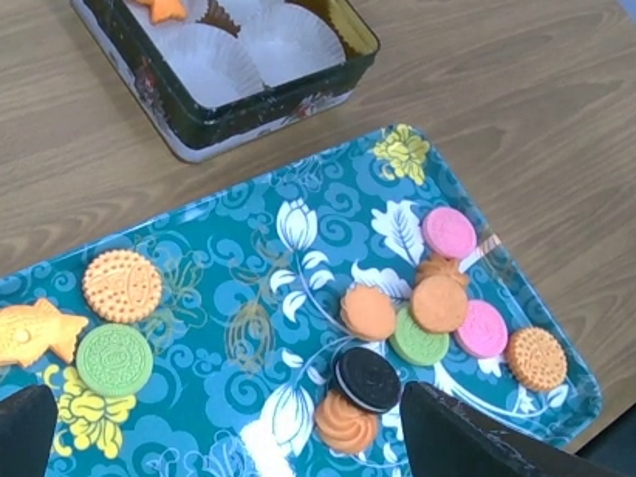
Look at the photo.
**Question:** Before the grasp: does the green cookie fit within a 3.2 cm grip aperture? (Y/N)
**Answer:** N

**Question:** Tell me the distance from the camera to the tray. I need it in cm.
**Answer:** 35.0

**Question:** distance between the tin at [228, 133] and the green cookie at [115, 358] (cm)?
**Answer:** 17.2

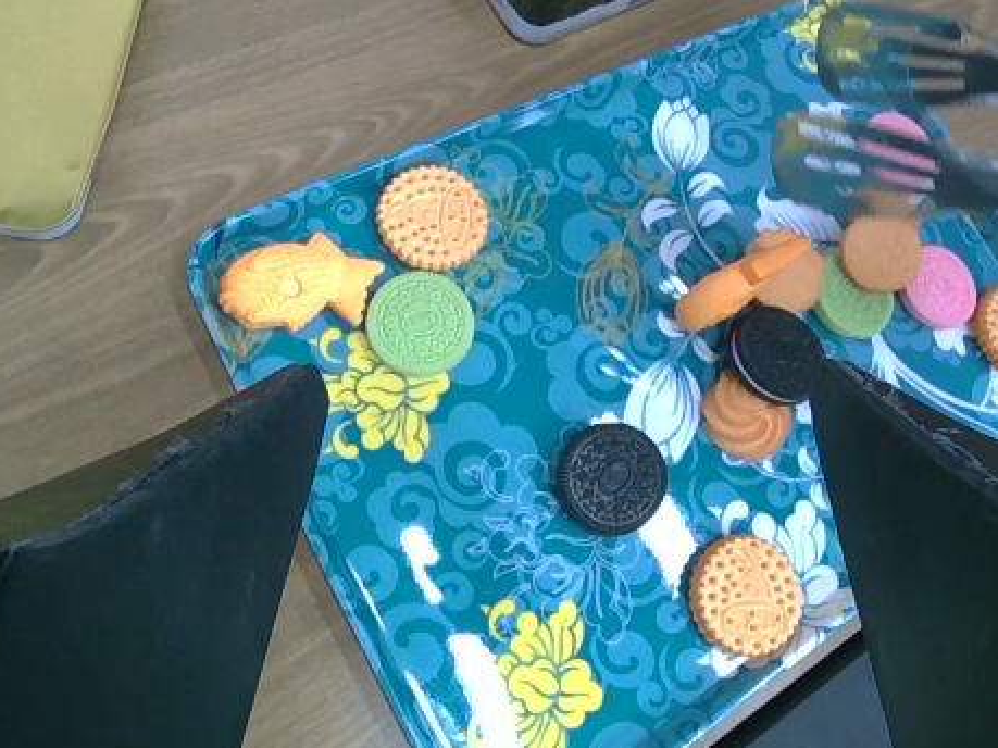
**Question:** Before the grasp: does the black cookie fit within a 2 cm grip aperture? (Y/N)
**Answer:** N

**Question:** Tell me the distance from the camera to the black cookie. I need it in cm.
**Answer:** 34.1

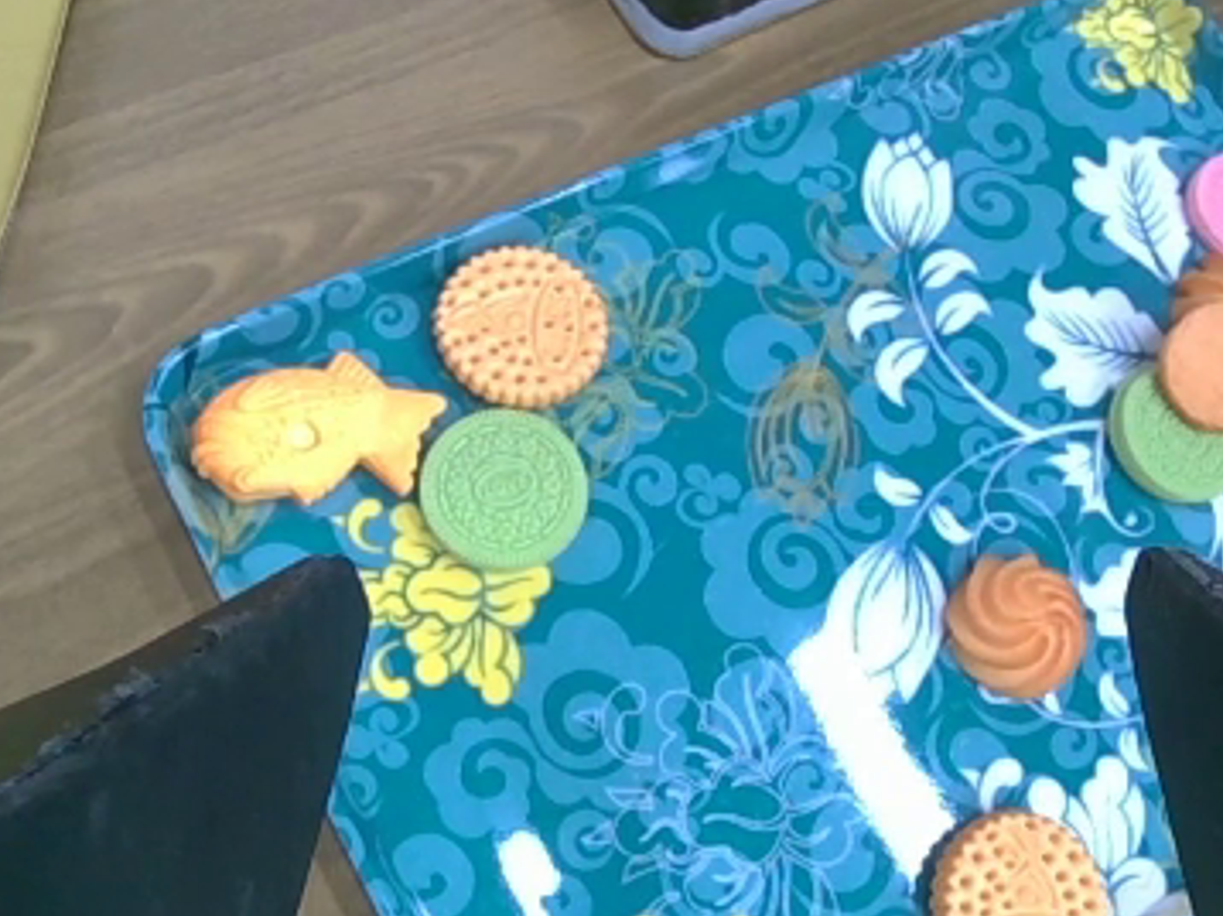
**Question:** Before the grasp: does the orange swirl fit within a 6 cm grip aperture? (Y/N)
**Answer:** Y

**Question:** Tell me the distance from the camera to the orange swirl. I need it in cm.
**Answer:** 37.3

